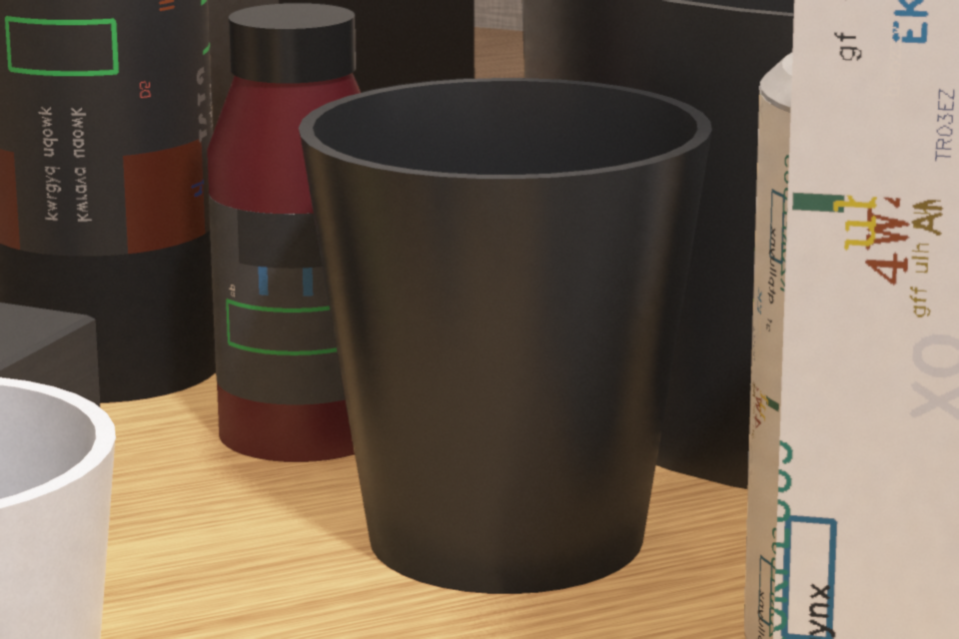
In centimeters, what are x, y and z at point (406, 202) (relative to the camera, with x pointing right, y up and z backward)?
(-1.5, 2.4, -51.5)

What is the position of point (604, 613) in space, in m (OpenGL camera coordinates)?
(0.026, -0.062, -0.541)

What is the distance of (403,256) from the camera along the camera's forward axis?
52.1 centimetres

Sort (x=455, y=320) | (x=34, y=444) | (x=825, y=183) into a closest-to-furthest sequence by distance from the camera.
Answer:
(x=825, y=183) < (x=34, y=444) < (x=455, y=320)

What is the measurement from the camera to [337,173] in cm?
52.5

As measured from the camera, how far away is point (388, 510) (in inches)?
21.86

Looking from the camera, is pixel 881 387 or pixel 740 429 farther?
pixel 740 429

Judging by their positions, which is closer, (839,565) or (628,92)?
(839,565)

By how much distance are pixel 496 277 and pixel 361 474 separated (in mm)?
70

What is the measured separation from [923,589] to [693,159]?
15.3 cm

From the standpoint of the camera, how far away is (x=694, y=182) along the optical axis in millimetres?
536

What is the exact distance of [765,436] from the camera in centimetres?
49.6

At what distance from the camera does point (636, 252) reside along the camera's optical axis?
525mm

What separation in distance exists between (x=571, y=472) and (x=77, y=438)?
0.145 meters

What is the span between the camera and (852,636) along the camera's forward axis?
0.405 meters

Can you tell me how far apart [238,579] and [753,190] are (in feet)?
0.477

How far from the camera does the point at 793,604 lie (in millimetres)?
405
